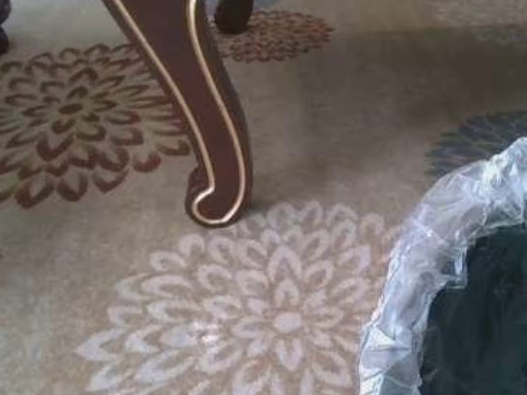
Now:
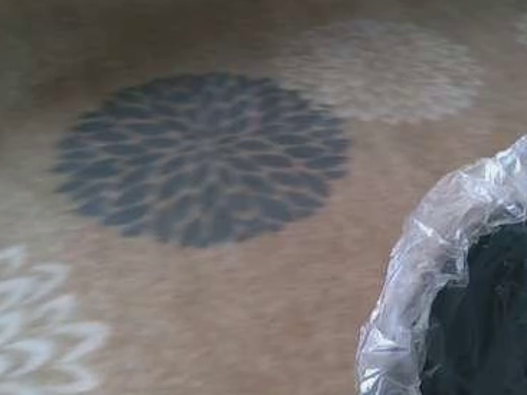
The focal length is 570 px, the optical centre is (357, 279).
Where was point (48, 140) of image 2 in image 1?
[420, 149]
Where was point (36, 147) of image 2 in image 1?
[412, 154]
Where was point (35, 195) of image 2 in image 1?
[416, 189]
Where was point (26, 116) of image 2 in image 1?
[401, 130]
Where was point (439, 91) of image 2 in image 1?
out of view
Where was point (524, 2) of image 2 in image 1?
out of view
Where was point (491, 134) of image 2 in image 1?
out of view
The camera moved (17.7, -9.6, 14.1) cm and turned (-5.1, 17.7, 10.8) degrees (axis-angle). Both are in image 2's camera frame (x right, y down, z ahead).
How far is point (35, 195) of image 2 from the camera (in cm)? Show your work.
In image 1: (416, 189)
Lens distortion: small
With the camera's turn undone = (416, 189) rotated by (5.1, -17.7, -10.8) degrees = (215, 141)
Parallax in x = 215 - 35 = 180 px
Pixels from centre = 215 - 357 = -142 px
Depth = (focal length · move right - pixels from centre · move ahead) / parallax = (570 · 17.7 - (-142) · 14.1) / 180 = (10089 - (-2002.2)) / 180 = 12091.2 / 180 = 67.2 cm
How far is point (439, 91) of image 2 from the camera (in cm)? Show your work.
In image 1: out of view, so can't triangulate
Depth by eye ≈ 88.5 cm
